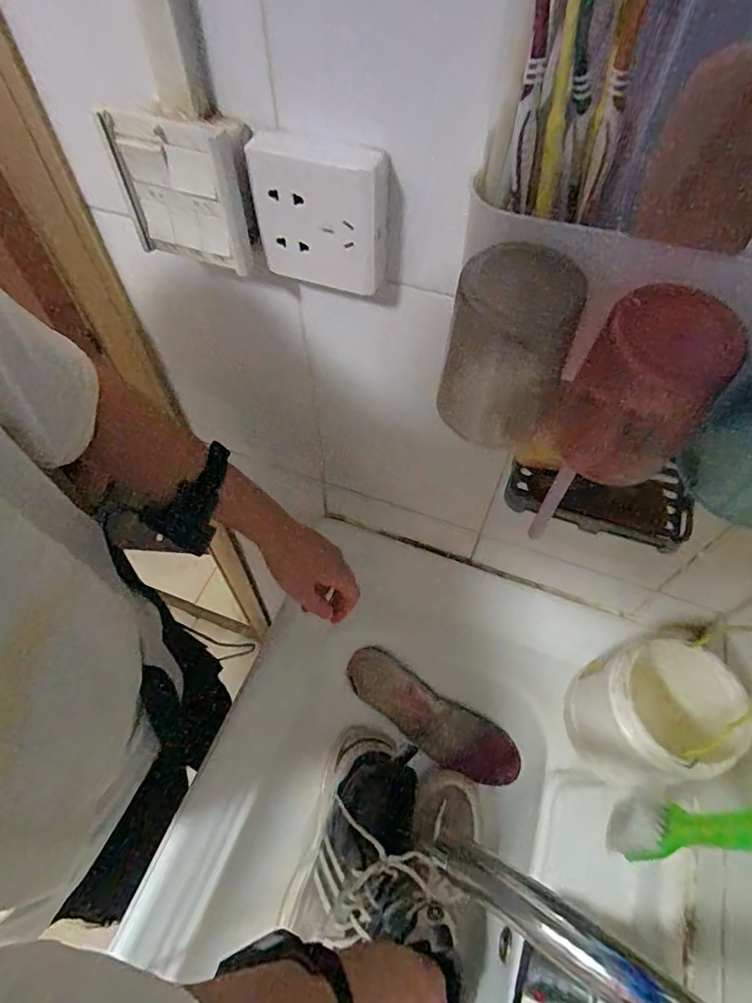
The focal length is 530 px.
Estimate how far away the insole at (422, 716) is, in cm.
66.7
